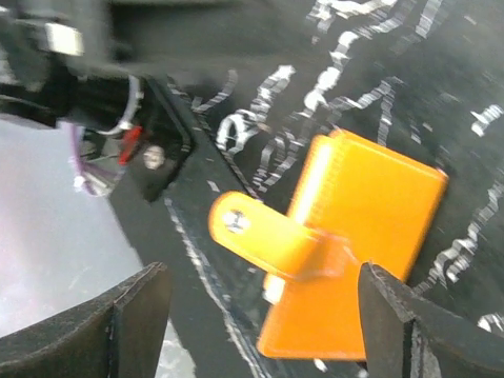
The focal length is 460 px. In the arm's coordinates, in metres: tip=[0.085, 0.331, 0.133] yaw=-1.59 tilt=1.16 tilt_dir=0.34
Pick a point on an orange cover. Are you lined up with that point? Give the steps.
Orange cover: at (366, 226)
Where the gripper would land if it went straight down: (410, 279)
Error right in the picture ≈ -0.002 m
Error up in the picture ≈ 0.024 m
Picture right, in the arm's axes = (cos(yaw), sin(yaw)) = (cos(-1.59), sin(-1.59)) = (-0.019, -1.000)
Picture up, in the arm's axes = (-sin(yaw), cos(yaw)) = (1.000, -0.019)
Move = error right * picture right + error up * picture up = -0.002 * (-0.019, -1.000) + 0.024 * (1.000, -0.019) = (0.024, 0.002) m
New position = tip + move = (0.085, 0.331) + (0.024, 0.002) = (0.109, 0.333) m
Length of the move = sqrt(0.024^2 + 0.002^2) = 0.024 m
Lined up (within 0.02 m)? 0.024 >= 0.02, so no
